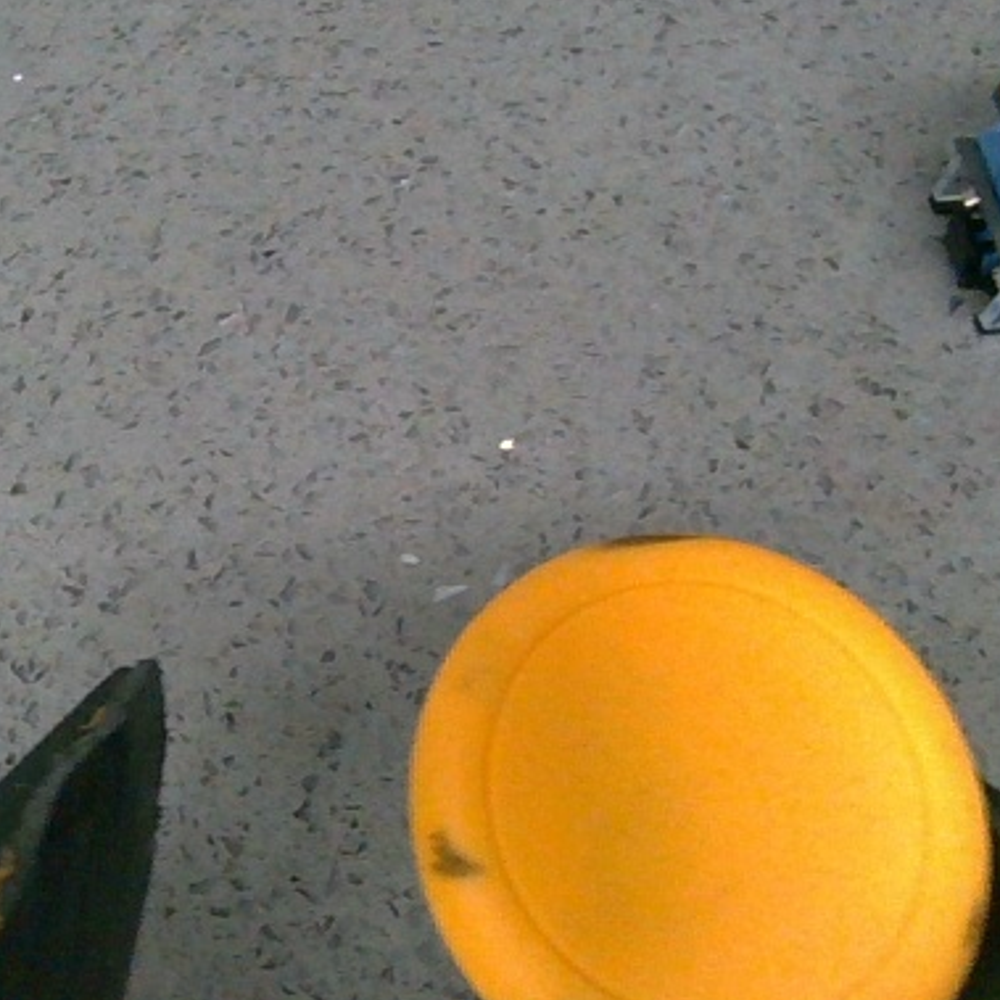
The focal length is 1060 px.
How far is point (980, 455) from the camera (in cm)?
15.8
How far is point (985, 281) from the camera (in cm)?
16.9
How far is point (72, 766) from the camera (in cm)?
8.1
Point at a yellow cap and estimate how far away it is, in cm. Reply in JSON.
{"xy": [703, 837], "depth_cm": 6.7}
